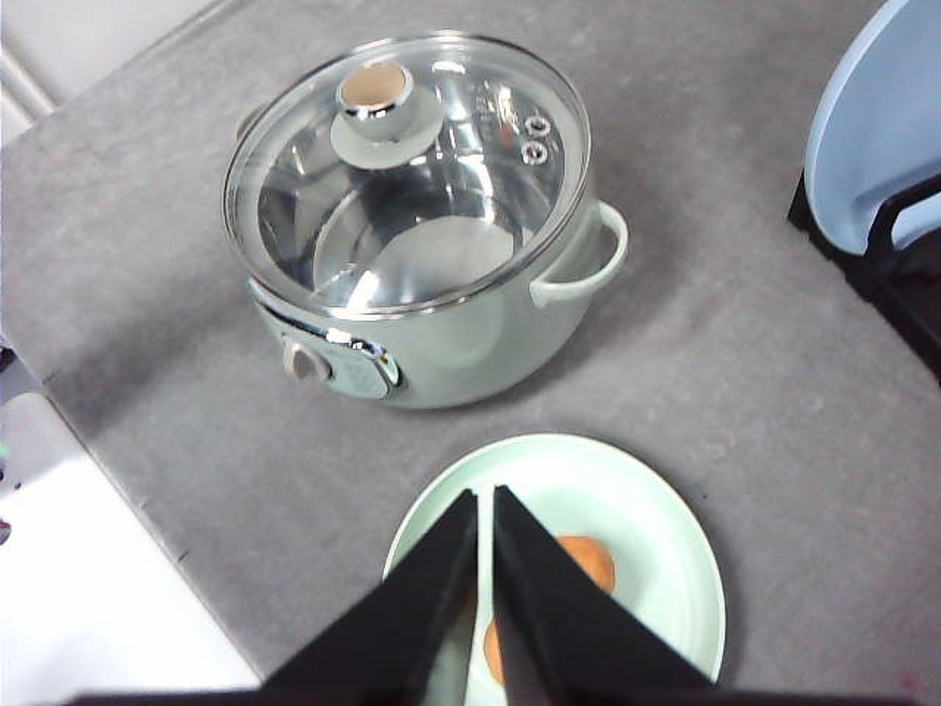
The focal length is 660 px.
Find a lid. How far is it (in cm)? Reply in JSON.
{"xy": [341, 216], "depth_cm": 53.3}
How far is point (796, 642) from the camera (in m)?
0.38
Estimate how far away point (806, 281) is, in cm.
49.6
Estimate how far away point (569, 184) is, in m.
0.40
